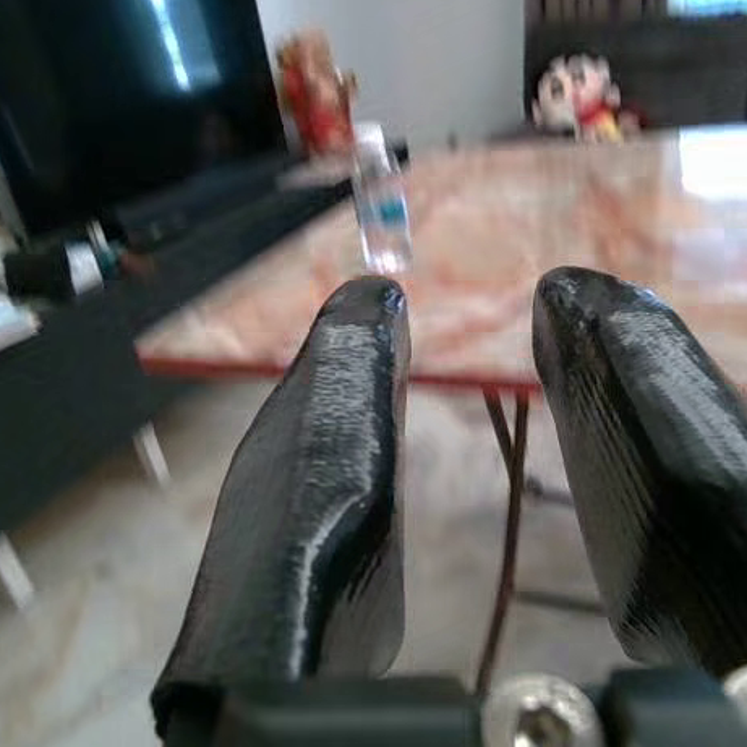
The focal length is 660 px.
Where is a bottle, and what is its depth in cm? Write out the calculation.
Pixel: (378, 213)
Opposite edges: (356, 201), (404, 195)
Size in the image = sqrt((404 - 356)**2 + (201 - 195)**2) = 48 px
True size ~ 5.0 cm
Depth = focal length * true size / size in the image = 660 * 5.0 / 48 = 68.8 cm
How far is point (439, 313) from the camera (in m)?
0.540
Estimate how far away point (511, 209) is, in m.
0.798
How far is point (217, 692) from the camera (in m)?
0.056
